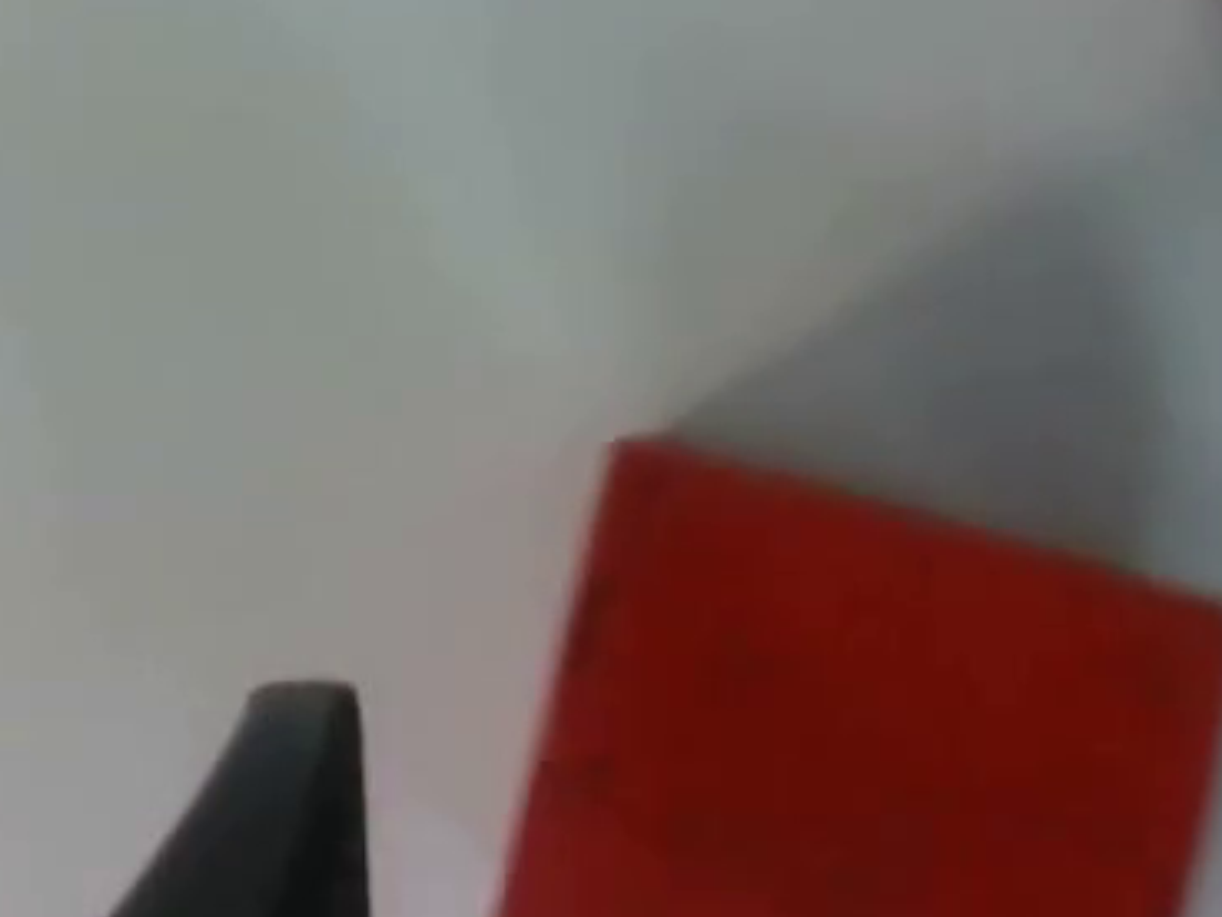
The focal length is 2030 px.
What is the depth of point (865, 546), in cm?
16.0
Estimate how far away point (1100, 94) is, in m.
0.207
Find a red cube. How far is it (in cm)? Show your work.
Pixel: (878, 769)
Endpoints: (548, 724), (1187, 880)
Span in pixels = sqrt((1187 - 548)^2 + (880 - 724)^2) = 658 px
True span ≈ 4.9 cm
Depth = focal length * true span / span in pixels = 2030 * 4.9 / 658 = 15.1 cm
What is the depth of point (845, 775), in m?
0.158
